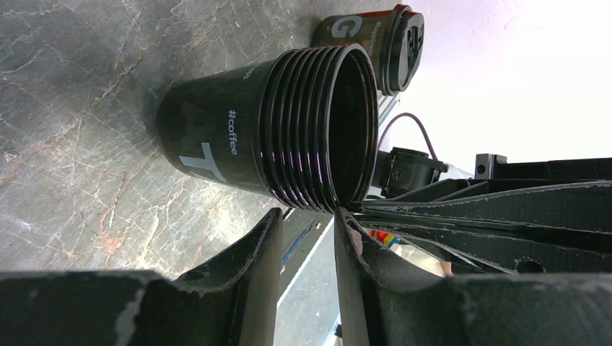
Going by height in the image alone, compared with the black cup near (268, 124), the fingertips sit lower.
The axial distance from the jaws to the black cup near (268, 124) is 1.0 in.
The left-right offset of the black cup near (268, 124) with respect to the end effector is 0.7 in left.
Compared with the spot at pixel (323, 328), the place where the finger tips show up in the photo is higher.
